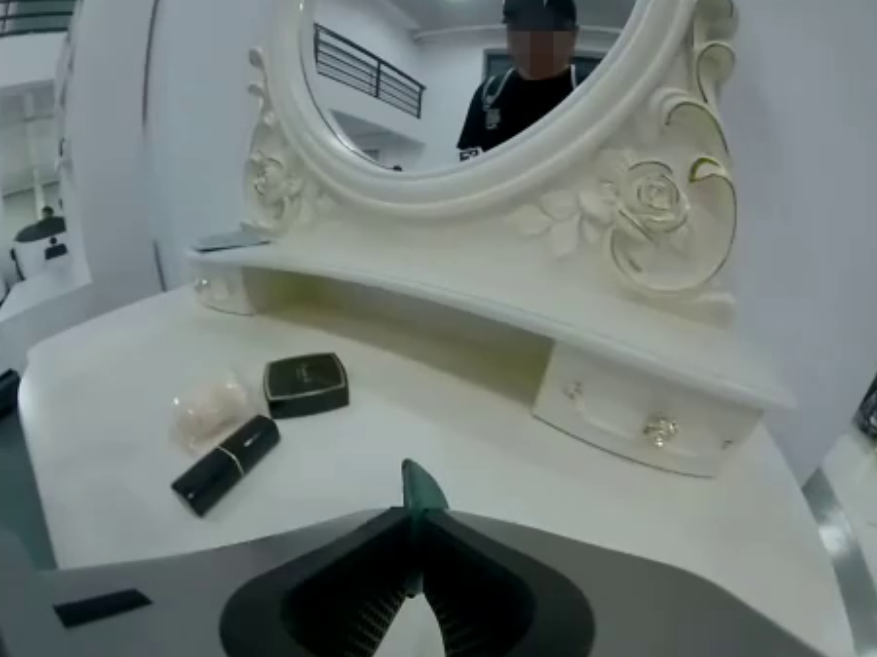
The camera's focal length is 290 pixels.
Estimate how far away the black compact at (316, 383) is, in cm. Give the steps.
True size ≈ 6.8 cm
Endpoints: (263, 392), (348, 378)
Size in the image = √((348 − 263)² + (392 − 378)²) = 86 px
Distance from the camera = focal length × true size / size in the image = 290 × 6.8 / 86 = 22.9 cm
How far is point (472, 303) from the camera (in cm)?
21.2
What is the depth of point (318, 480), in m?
0.171
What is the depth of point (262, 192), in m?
0.399
